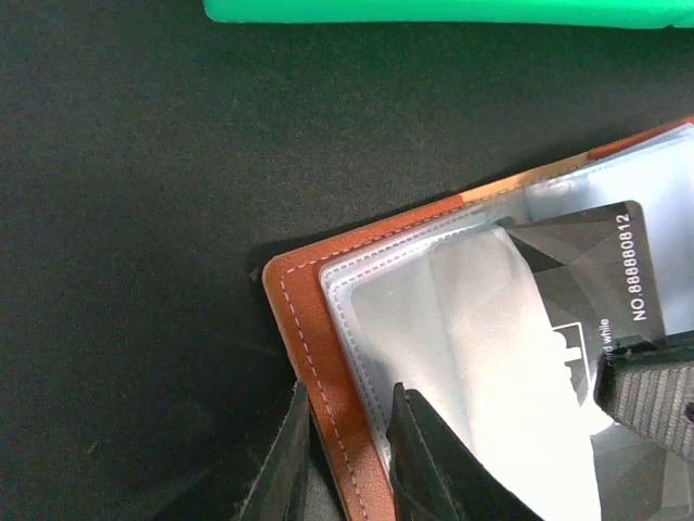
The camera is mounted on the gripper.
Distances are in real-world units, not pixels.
spatial distance pixel (410, 283) to pixel (125, 240) = 2.5 inches
which nearer pixel (416, 100) or pixel (190, 277) = Pixel (190, 277)
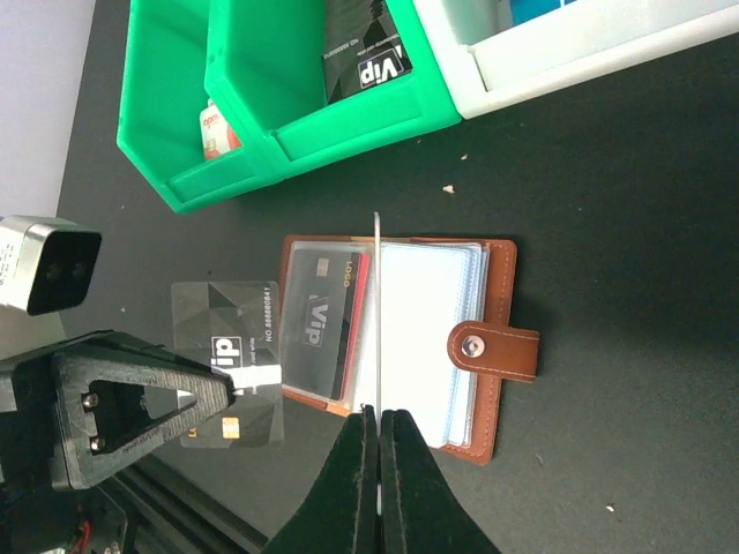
spatial distance pixel (154, 239) to pixel (415, 308) = 12.1 inches
which nearer pixel (710, 152) or pixel (246, 186) = Pixel (710, 152)
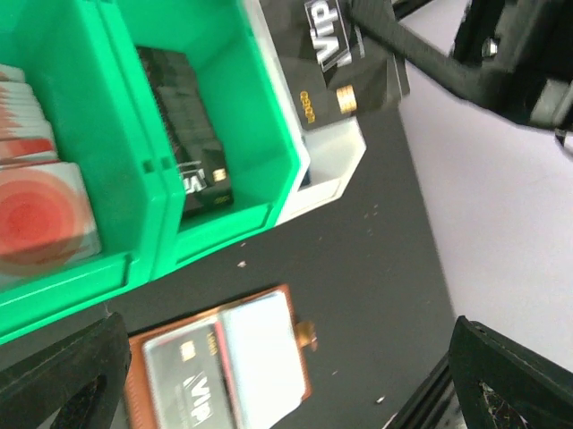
spatial distance pixel (282, 189) to pixel (75, 400) = 8.2 inches
which nearer pixel (480, 199) or pixel (149, 111) = Pixel (149, 111)
